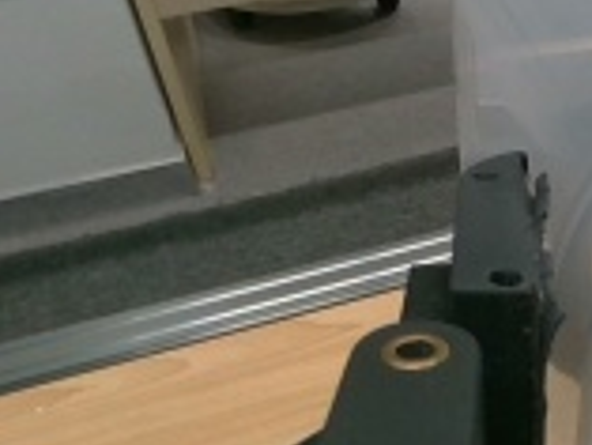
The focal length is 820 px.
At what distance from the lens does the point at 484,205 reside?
0.307 ft

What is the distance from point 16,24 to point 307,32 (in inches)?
29.04

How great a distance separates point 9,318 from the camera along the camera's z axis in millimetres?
1372

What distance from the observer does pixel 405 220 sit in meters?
1.361

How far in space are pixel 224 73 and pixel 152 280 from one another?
0.589 meters

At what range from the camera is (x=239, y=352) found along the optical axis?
0.431 m

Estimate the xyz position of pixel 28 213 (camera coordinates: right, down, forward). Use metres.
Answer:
(-0.429, -0.019, 1.509)

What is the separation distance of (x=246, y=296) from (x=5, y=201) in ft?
1.508

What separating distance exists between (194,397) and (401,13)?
1.586 m

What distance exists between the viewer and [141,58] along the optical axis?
1345 mm

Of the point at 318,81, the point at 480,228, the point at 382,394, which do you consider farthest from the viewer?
the point at 318,81

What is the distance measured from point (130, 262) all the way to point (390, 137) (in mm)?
498

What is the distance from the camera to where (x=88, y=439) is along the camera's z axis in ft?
1.352

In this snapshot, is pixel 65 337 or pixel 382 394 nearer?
pixel 382 394

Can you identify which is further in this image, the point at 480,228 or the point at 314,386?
the point at 314,386

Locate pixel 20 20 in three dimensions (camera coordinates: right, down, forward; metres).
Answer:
(-0.382, -0.293, 1.285)

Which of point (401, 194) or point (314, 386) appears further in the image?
point (401, 194)

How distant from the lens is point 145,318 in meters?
1.319

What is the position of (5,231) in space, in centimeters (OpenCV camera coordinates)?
(-46.9, 1.2, 152.9)

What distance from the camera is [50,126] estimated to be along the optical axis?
1.403 metres

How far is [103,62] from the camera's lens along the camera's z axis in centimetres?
134.3

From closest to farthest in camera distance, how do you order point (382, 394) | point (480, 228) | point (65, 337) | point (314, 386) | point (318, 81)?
point (382, 394), point (480, 228), point (314, 386), point (65, 337), point (318, 81)

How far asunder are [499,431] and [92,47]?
51.68 inches
